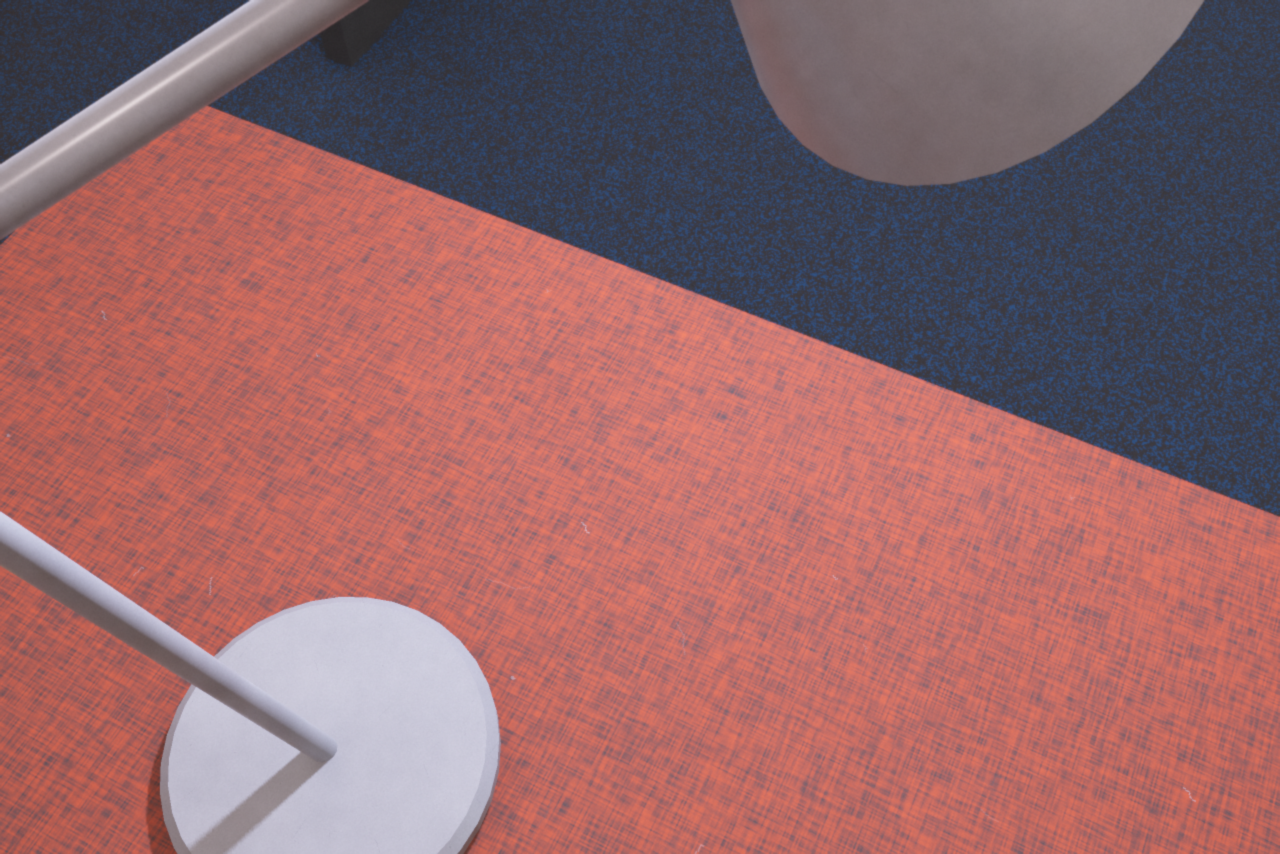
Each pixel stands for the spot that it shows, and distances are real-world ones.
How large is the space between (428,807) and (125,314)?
1.109 feet

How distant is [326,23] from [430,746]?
0.369 m

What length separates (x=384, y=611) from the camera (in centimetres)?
58.5

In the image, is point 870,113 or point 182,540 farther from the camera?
point 182,540

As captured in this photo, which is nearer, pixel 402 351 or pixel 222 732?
pixel 222 732

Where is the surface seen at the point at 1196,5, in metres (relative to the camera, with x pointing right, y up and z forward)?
(0.118, 0.090, 0.270)

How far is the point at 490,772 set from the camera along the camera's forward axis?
54.7 centimetres

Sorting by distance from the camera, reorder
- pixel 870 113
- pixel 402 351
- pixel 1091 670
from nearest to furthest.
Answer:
1. pixel 870 113
2. pixel 1091 670
3. pixel 402 351

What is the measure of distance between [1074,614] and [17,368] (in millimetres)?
559

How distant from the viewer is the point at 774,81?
324mm

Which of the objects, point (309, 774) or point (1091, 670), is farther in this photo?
point (1091, 670)

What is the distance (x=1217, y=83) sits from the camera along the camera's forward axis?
186.4cm

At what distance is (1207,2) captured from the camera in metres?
1.960

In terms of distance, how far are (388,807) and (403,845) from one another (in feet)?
0.058

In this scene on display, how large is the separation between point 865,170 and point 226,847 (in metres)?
0.390

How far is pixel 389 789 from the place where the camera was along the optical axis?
54.0 centimetres

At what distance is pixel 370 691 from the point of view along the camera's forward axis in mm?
564

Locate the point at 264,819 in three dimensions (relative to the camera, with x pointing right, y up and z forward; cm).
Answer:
(-15.8, -16.5, 53.3)

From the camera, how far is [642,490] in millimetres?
640

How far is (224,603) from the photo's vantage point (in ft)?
1.989

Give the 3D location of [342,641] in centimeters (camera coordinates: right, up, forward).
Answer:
(-13.5, -9.8, 57.7)

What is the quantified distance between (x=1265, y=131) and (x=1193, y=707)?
1494 mm

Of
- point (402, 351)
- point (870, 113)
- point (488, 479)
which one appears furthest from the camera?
point (402, 351)
